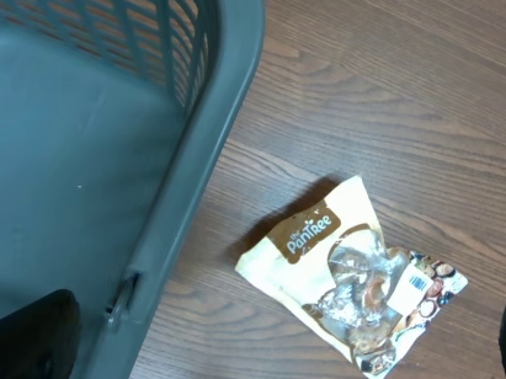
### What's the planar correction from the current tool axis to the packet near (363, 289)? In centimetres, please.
Right 8.2 centimetres and down 22.0 centimetres.

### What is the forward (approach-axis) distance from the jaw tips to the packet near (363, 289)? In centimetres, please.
About 24.9 centimetres.

